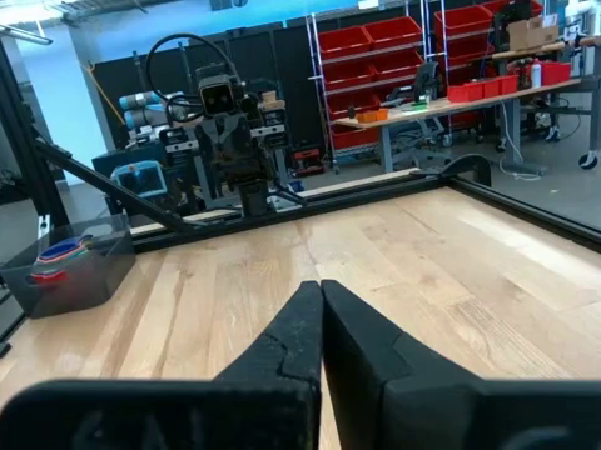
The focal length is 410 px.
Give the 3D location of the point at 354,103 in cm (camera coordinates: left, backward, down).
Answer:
(-42.4, -324.5, -96.2)

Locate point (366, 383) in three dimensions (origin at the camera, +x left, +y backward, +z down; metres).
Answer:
(-0.011, -0.067, 0.026)

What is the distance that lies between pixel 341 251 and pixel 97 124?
376.8 centimetres

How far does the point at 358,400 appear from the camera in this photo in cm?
7.1

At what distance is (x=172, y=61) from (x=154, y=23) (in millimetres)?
1009

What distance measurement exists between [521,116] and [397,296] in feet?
13.573

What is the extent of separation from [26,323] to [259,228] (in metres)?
0.390

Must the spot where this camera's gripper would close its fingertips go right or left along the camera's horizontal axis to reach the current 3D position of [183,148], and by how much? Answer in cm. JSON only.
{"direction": "left", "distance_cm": 17.4}

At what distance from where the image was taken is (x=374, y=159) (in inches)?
135.62

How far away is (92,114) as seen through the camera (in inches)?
143.48

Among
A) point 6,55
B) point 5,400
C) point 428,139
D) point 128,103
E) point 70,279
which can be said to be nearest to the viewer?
point 5,400

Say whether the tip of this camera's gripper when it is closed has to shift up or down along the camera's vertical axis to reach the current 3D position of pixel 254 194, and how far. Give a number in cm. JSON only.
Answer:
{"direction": "up", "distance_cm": 7.6}

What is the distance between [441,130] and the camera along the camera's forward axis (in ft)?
11.620

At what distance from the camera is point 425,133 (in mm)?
3353

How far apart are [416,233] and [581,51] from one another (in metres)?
2.822

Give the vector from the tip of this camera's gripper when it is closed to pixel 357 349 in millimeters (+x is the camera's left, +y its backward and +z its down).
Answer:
(-6, 39, 2)

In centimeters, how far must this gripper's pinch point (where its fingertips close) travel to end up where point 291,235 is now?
57.6

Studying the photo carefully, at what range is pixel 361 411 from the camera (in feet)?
0.229

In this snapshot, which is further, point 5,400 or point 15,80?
point 15,80

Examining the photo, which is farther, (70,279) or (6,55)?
(6,55)

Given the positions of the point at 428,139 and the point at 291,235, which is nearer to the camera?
the point at 291,235

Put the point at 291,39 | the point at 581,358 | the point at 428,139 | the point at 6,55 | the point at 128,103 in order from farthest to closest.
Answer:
the point at 428,139 → the point at 291,39 → the point at 128,103 → the point at 6,55 → the point at 581,358

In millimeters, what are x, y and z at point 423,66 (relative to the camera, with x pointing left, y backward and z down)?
(-797, -2694, -1030)

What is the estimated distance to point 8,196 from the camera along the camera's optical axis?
27.93 inches

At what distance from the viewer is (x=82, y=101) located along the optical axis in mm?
3619

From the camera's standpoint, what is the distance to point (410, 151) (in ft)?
11.051

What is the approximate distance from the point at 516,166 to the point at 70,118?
3893 millimetres
